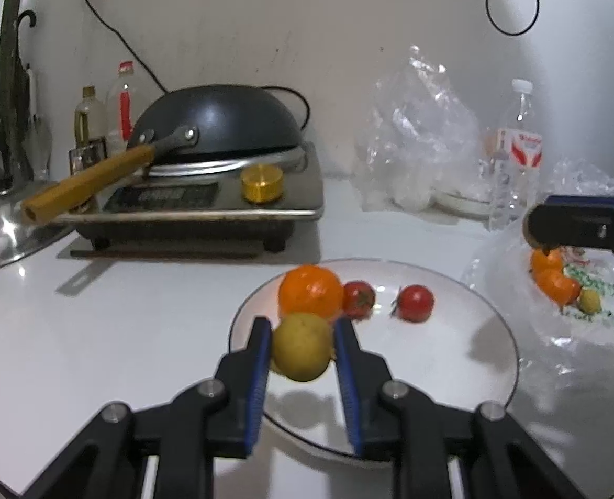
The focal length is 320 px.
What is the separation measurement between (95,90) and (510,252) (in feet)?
2.771

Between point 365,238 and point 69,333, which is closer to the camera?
point 69,333

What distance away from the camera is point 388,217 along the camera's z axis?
18.23 inches

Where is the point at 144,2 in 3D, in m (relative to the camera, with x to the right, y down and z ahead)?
(-0.390, -0.597, 0.528)

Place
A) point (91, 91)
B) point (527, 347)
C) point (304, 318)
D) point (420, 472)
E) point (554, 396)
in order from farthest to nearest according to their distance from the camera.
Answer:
point (91, 91) > point (527, 347) > point (554, 396) > point (304, 318) > point (420, 472)

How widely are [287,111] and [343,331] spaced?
1.580 feet

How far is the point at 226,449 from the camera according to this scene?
0.211ft

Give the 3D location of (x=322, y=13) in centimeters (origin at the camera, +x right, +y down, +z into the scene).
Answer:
(3.6, -50.7, 55.6)

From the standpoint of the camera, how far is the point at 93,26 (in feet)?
1.770

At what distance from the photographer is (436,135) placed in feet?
1.262

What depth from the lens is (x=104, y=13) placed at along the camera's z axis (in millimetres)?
528

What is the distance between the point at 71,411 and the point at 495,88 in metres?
0.889

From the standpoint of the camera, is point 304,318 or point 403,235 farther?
point 403,235

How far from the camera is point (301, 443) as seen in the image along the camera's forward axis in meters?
0.116

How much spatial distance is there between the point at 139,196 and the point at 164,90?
48.3cm

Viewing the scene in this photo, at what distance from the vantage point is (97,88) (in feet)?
2.015

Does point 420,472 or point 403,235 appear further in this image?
point 403,235

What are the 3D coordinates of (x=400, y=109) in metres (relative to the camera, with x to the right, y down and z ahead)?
(0.135, -0.201, 0.417)

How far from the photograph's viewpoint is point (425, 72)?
0.360m

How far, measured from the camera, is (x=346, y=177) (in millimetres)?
692

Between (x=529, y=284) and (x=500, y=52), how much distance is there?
2.161 ft

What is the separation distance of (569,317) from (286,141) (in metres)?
0.431

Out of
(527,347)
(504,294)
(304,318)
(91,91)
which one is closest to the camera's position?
(304,318)
